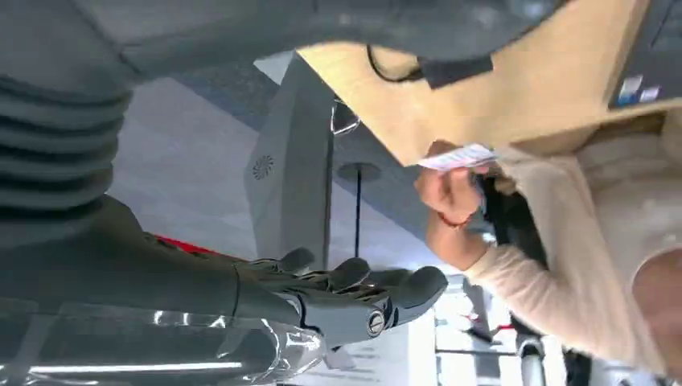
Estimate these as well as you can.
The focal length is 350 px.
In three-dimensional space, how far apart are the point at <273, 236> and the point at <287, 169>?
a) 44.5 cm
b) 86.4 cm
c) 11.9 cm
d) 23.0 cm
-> d
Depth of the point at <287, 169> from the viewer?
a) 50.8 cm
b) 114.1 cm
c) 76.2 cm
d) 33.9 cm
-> b
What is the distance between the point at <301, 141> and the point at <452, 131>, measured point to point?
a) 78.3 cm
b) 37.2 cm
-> a
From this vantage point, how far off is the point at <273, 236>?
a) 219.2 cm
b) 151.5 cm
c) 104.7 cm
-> c
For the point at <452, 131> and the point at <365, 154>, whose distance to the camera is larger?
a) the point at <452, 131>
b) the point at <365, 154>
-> b
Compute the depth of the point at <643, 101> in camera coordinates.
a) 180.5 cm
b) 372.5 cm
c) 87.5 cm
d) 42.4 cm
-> d
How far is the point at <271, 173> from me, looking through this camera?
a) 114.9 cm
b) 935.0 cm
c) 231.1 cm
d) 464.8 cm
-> a
